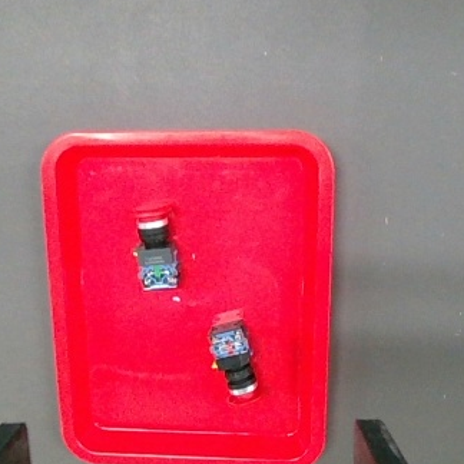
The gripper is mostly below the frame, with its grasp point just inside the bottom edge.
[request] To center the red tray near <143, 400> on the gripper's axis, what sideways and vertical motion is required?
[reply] left by 7.9cm and down by 13.1cm
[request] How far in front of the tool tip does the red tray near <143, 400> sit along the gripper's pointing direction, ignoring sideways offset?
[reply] 40.1cm
